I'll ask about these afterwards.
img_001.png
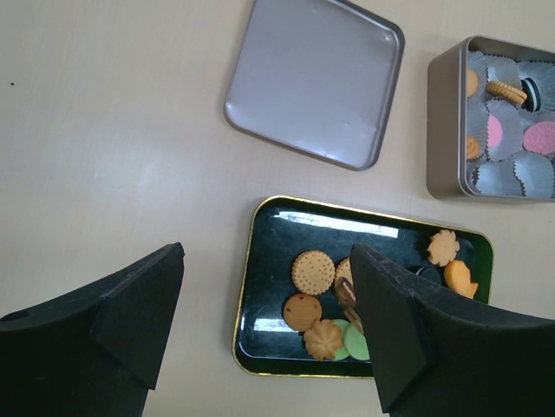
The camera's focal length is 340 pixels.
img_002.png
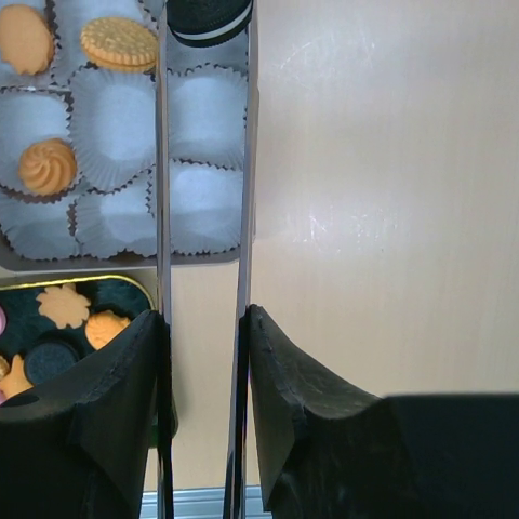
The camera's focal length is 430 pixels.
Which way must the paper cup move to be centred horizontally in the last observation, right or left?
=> right
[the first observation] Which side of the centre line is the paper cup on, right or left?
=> right
